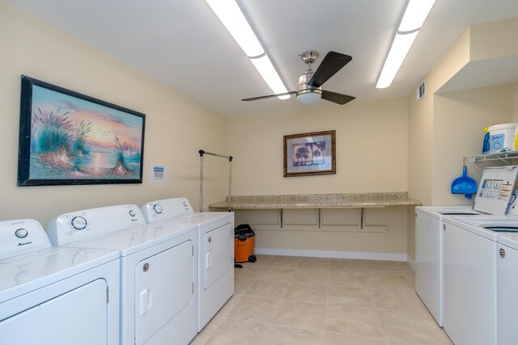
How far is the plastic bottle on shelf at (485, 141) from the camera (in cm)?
230.5
